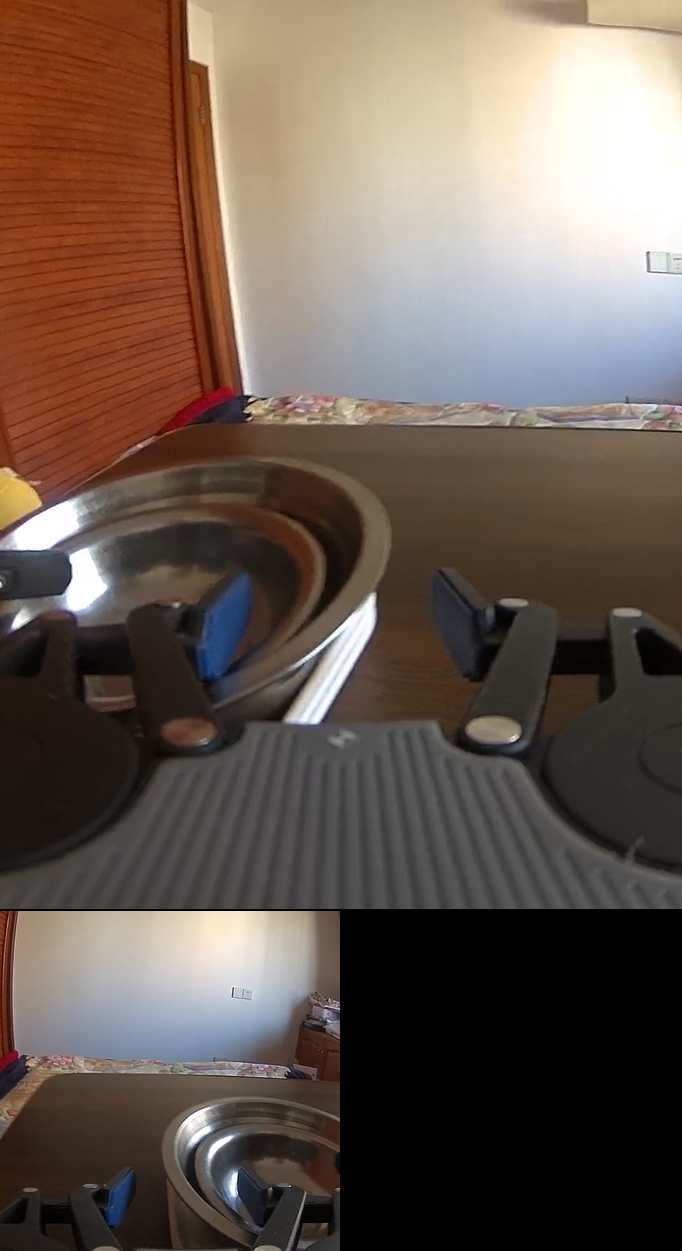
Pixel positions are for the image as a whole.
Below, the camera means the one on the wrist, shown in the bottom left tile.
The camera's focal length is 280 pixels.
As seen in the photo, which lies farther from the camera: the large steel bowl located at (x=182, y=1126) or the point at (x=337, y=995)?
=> the point at (x=337, y=995)
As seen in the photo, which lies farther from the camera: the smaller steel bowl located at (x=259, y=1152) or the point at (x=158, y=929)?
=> the point at (x=158, y=929)
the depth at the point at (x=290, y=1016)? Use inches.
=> 84.4 inches
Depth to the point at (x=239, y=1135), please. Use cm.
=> 19.9 centimeters
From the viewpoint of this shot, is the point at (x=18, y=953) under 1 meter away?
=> no
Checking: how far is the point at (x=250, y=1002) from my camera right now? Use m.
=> 2.084 meters
